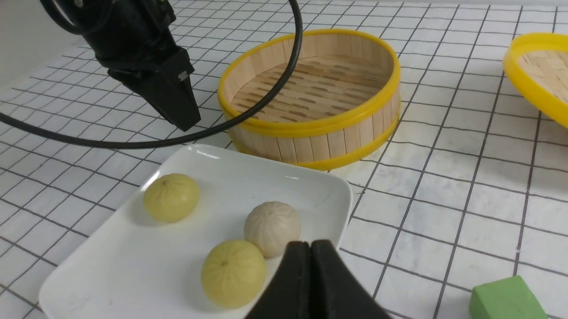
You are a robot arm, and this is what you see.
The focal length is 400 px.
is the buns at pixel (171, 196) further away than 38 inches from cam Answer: No
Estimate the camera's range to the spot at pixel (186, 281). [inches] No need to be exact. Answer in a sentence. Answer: I'd say 15 inches.
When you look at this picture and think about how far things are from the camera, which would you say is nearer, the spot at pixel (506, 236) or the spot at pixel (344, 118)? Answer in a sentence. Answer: That would be the spot at pixel (506, 236).
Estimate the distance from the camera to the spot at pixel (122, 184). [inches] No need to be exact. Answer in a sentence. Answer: I'd say 20 inches.
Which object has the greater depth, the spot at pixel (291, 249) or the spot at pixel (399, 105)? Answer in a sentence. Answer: It would be the spot at pixel (399, 105).
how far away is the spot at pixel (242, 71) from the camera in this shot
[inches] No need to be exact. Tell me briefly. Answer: 21 inches or so.
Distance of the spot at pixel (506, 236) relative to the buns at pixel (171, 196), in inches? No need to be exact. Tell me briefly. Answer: About 12 inches apart.
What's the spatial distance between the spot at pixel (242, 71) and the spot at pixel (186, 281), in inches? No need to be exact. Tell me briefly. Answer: Around 11 inches.
